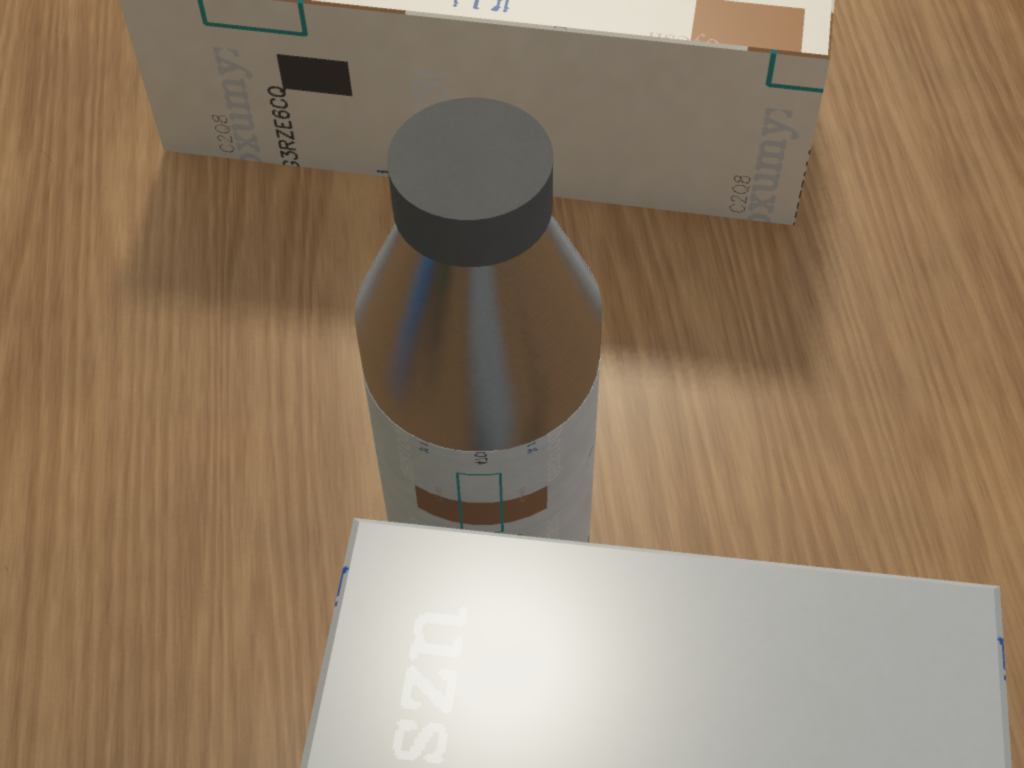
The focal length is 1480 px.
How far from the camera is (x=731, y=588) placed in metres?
0.140

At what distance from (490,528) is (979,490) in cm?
14.6

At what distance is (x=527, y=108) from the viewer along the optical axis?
42.6cm

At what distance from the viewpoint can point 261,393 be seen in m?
0.416

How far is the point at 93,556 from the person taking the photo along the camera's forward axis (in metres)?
0.387

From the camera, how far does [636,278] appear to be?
1.436 feet

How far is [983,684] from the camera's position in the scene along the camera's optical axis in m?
0.134

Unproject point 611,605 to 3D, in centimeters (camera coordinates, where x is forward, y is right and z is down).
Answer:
(13.9, 0.9, 2.1)

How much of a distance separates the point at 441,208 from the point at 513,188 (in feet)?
0.044

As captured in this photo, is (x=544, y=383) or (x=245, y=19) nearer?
(x=544, y=383)

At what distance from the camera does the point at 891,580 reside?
0.140m

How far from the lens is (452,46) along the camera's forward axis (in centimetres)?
41.2

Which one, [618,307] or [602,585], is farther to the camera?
[618,307]

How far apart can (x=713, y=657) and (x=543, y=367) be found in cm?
15.5

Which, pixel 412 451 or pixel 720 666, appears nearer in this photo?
pixel 720 666

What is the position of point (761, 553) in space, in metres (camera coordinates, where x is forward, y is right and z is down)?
(0.385, 0.065, 0.044)

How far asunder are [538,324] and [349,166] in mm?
194
